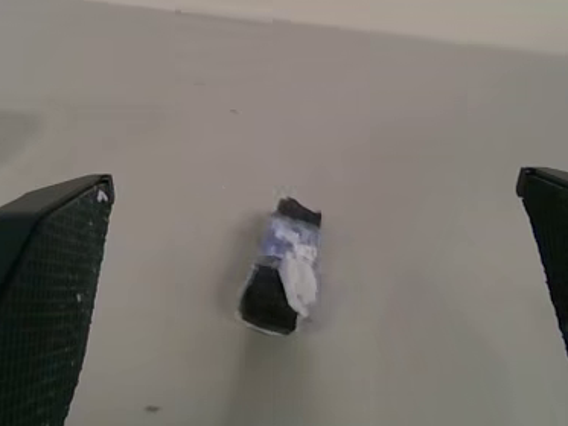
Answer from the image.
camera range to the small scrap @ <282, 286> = 17.0 cm
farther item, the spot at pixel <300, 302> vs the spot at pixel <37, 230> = the spot at pixel <300, 302>
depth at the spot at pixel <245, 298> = 16.9 cm
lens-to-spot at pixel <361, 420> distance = 15.6 cm
